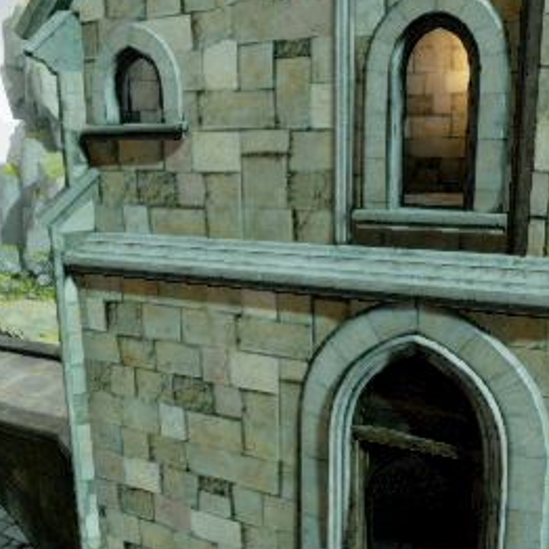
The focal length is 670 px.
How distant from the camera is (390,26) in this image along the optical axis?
22.3 ft

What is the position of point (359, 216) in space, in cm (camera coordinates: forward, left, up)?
(724, -85, 61)

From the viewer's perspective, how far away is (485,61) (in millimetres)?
6559

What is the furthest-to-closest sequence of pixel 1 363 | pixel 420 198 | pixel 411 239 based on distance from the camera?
1. pixel 1 363
2. pixel 420 198
3. pixel 411 239

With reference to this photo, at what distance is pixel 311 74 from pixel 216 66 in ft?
3.73

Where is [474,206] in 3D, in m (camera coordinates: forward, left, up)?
(6.89, -1.91, 0.67)

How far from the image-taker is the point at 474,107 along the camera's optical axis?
666cm

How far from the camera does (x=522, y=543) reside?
7.15 meters

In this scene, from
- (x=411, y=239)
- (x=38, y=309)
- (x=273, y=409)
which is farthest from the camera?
(x=38, y=309)

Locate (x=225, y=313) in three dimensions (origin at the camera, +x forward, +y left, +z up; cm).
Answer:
(801, 63, -46)

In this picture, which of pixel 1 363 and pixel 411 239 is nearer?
pixel 411 239

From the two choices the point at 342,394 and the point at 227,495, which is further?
the point at 227,495

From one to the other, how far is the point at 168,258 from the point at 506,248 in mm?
3758

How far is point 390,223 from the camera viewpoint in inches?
283

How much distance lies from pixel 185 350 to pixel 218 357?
48 centimetres

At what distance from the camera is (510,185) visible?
6701 mm

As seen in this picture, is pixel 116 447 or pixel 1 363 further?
pixel 1 363

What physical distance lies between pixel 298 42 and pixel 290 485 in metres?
5.09

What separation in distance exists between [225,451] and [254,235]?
279 centimetres

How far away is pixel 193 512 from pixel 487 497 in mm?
3771

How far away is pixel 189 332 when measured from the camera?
27.2 ft

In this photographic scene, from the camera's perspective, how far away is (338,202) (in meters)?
7.35

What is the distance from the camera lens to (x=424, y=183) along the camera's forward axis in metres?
15.4
